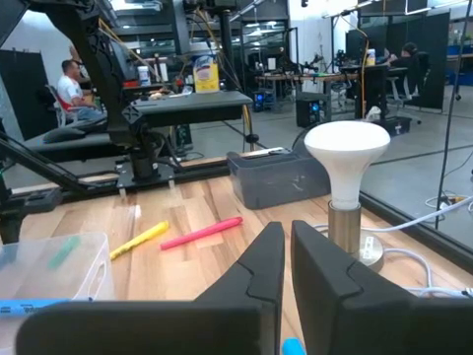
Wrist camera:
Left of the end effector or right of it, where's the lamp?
Right
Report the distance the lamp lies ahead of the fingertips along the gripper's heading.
23.1 cm
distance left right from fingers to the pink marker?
Left by 5.1 cm
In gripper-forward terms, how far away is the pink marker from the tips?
37.1 cm
